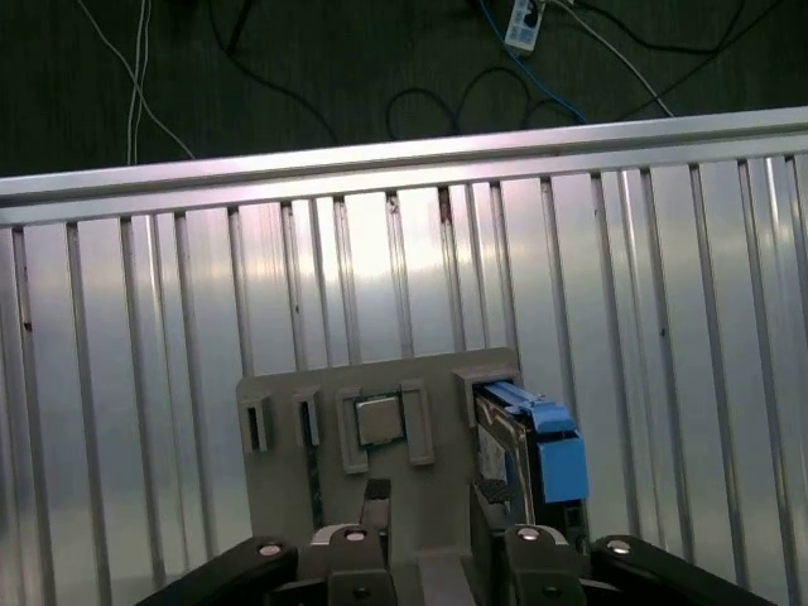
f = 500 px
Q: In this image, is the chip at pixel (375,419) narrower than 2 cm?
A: No.
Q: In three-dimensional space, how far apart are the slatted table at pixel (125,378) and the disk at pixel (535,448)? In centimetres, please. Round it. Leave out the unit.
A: 30
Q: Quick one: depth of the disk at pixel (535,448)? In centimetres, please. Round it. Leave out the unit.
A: 22
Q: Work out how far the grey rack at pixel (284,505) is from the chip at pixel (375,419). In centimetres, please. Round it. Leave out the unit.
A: 9
